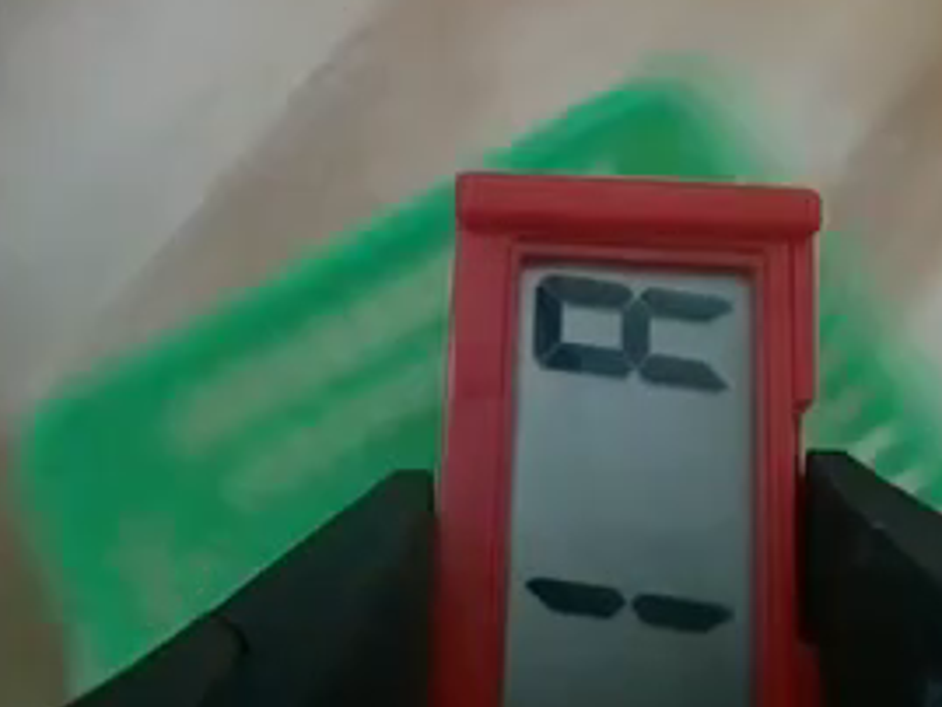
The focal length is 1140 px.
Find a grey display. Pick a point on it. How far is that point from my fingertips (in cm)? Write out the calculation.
Where the fingertips would meet: at (624, 510), depth ≈ 11.0 cm
Grey display: at (632, 386), depth ≈ 9.7 cm
Ahead = object depth − fingertip depth = 9.7 − 11.0 = -1.3 cm
Right of the fingertips ≈ 0.0 cm
Down from the fingertips ≈ -1.3 cm
Distance = √(ahead² + right² + down²) = √((-1.3)² + 0.0² + (-1.3)²) = 1.8 cm
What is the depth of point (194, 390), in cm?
16.7
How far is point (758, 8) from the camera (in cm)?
23.9
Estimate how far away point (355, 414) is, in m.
0.177
